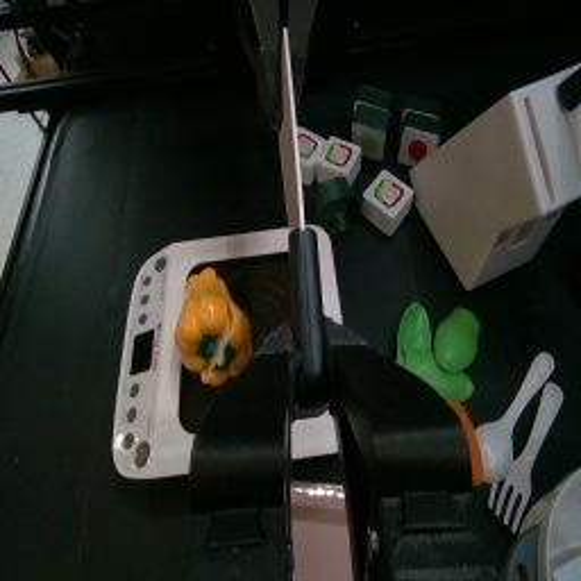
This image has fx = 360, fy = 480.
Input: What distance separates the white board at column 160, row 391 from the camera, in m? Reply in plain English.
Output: The range from the camera to the white board at column 160, row 391 is 0.263 m.
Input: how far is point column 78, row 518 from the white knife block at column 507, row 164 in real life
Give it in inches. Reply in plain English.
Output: Measured in 3D, the distance from the white knife block at column 507, row 164 to point column 78, row 518 is 14.0 in.
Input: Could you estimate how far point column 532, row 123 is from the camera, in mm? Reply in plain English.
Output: The z-distance from the camera to point column 532, row 123 is 234 mm.
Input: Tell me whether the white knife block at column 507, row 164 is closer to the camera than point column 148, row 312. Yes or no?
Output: Yes.
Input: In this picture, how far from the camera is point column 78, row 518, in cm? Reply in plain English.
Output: In this image, the depth of point column 78, row 518 is roughly 25.0 cm.
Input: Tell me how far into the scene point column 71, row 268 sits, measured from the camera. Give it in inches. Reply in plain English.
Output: Point column 71, row 268 appears at a camera distance of 13.8 in.
